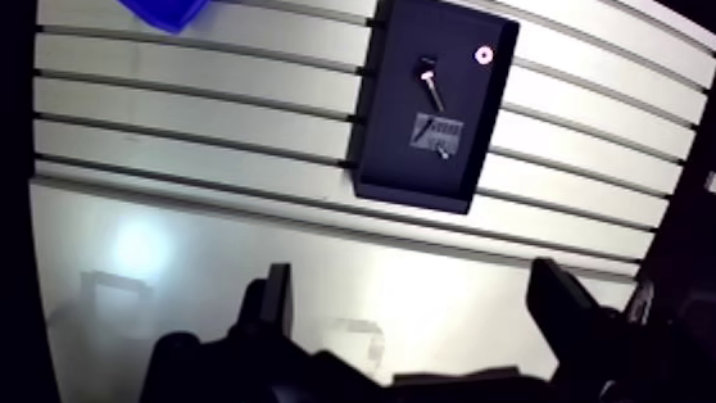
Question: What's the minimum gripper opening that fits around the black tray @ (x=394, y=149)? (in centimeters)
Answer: That'd be about 14.2 cm.

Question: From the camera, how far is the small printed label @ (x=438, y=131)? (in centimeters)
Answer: Its depth is about 49.3 cm.

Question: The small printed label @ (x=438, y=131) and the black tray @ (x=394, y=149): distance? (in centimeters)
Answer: Around 4.9 cm, point to point.

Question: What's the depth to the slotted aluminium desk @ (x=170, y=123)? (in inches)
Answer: Close to 19.4 in.

